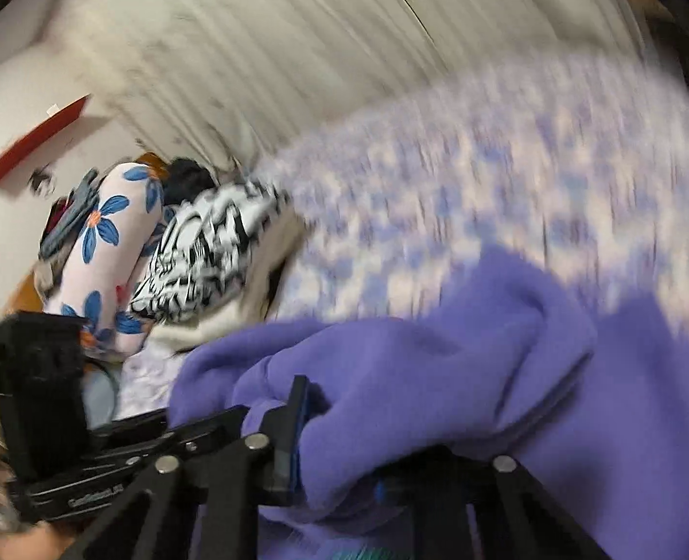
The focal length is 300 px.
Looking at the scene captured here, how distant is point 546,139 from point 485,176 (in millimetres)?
139

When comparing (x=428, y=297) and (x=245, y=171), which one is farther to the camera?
(x=245, y=171)

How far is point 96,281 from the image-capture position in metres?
0.601

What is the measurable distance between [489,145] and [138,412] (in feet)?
2.652

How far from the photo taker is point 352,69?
0.985m

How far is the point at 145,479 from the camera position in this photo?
0.055 meters

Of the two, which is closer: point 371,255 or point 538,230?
point 538,230

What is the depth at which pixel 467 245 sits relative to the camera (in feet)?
1.013

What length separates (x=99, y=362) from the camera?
0.879 metres

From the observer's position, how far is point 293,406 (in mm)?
96

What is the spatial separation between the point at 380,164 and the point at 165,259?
44.8 cm

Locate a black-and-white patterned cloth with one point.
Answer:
[207, 259]

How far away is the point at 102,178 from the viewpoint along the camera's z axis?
746mm

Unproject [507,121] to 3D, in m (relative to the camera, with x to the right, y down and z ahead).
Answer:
(0.298, -0.295, 0.430)

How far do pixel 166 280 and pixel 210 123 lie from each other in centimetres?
108.6

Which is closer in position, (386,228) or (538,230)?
(538,230)

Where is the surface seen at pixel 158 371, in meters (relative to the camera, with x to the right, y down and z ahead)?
(-0.388, 0.184, 0.513)

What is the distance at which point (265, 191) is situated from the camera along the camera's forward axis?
1.469ft

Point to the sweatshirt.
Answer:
(625, 409)
